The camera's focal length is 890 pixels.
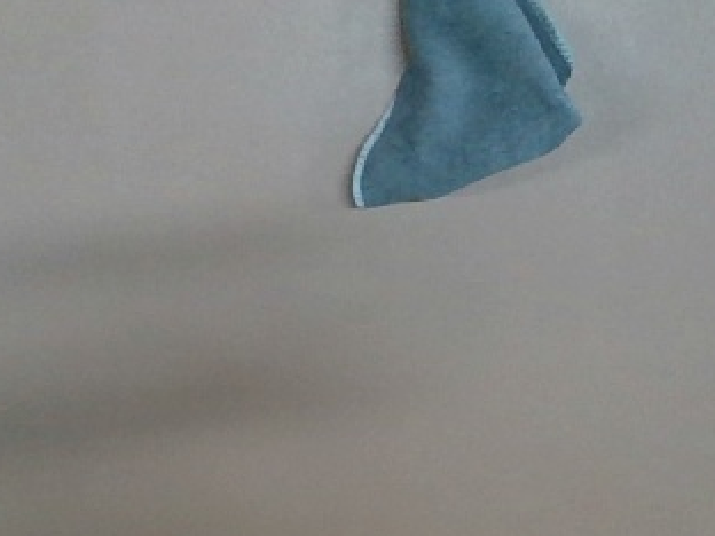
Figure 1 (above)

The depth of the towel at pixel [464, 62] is 0.52 m.
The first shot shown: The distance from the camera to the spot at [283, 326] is 0.58 m.
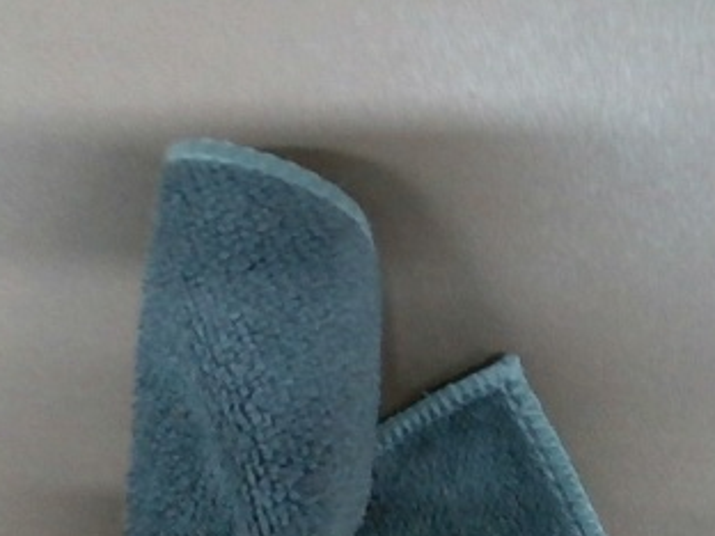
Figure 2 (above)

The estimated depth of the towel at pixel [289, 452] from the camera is 0.14 m.
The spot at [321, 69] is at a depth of 0.19 m.
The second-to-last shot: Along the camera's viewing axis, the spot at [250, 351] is 0.58 m out.
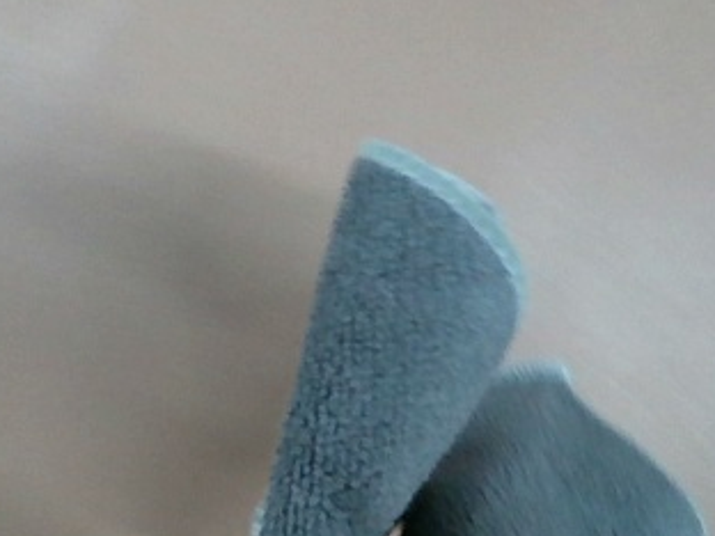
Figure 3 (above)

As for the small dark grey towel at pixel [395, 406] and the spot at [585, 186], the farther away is the spot at [585, 186].
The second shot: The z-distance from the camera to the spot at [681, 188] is 0.18 m.
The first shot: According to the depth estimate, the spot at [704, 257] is 0.58 m from the camera.
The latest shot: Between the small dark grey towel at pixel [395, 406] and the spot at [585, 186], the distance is 0.26 m.
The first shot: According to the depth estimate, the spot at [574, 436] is 0.60 m from the camera.
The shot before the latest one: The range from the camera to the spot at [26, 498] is 0.21 m.
